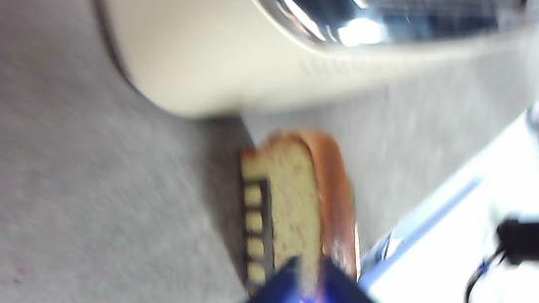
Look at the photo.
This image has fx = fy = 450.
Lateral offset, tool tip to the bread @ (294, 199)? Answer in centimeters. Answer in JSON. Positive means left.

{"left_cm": 0.9}

